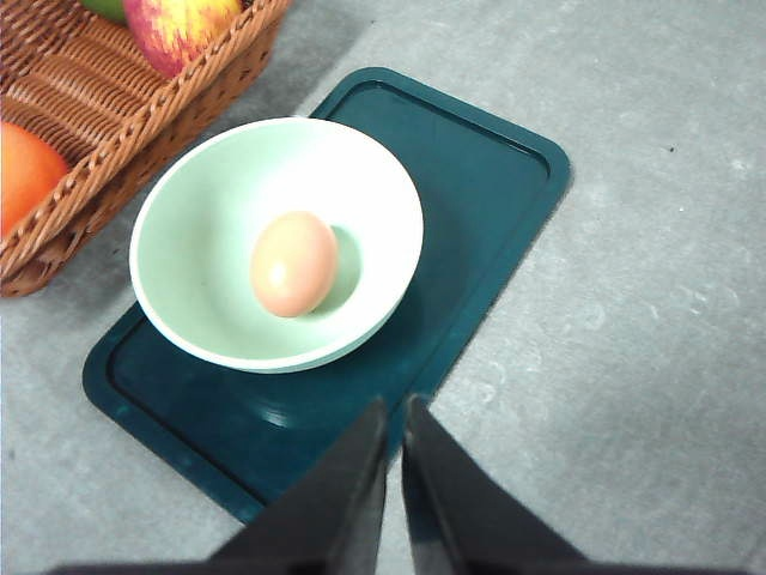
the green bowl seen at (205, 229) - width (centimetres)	13.0
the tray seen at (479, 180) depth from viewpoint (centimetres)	32.4
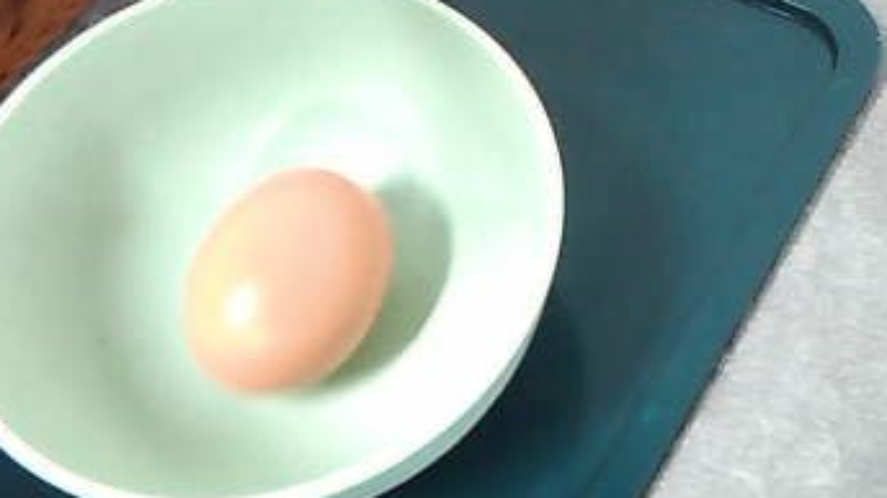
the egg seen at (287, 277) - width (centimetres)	4.5
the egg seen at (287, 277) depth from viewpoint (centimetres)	25.9
